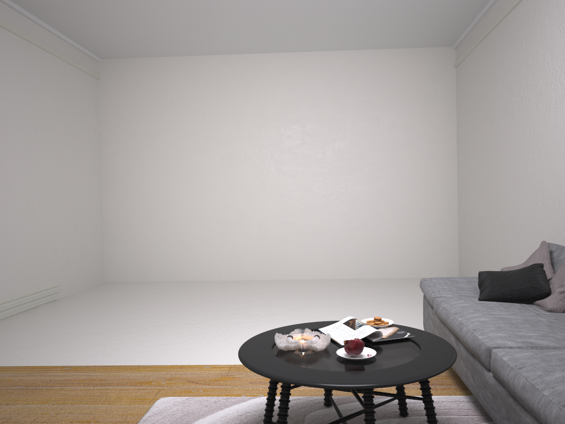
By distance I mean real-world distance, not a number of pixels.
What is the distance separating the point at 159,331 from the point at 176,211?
9.91ft

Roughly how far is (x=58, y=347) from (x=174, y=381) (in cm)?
140

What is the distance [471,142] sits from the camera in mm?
6151

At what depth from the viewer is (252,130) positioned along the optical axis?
22.8 ft

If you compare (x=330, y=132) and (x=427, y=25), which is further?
(x=330, y=132)

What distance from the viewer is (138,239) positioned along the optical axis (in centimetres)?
706

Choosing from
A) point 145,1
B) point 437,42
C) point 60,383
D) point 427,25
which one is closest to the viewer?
point 60,383

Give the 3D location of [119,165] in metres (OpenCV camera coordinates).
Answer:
(-2.63, -0.68, 7.04)

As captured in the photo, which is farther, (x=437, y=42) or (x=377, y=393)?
(x=437, y=42)

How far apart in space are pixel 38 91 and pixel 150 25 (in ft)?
4.86

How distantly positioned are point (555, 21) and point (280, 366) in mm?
3573

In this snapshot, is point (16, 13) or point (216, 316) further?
point (16, 13)

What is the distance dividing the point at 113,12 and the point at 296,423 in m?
4.83

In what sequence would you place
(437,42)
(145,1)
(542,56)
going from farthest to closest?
(437,42) > (145,1) > (542,56)

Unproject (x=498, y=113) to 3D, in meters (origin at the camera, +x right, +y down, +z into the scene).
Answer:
(2.08, -1.05, 5.19)

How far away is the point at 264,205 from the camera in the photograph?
274 inches

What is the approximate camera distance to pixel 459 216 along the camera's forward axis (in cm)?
675

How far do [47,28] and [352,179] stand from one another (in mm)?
4207

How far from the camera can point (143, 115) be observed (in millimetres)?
7014

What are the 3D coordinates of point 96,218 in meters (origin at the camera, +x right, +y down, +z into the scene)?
(-2.89, 0.08, 6.89)

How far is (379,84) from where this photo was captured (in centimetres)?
685

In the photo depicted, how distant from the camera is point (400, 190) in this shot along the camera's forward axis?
687 cm

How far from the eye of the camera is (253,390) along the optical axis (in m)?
2.84
